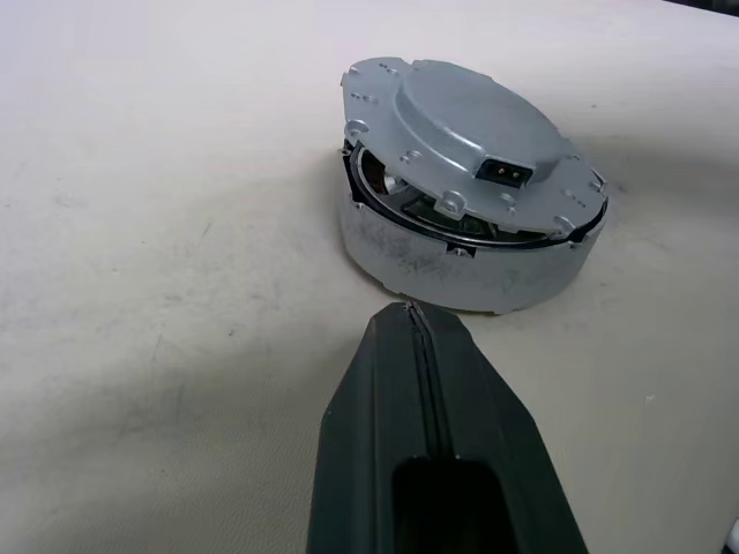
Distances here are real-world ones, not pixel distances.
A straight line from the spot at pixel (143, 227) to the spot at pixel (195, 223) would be 0.017 meters long.
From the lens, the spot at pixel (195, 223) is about 0.157 meters away.
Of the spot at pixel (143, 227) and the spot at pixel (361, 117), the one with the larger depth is the spot at pixel (143, 227).
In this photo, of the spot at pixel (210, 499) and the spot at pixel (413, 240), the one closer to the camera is the spot at pixel (210, 499).
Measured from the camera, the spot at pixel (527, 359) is 0.126 meters away.
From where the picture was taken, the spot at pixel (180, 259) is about 0.143 meters away.
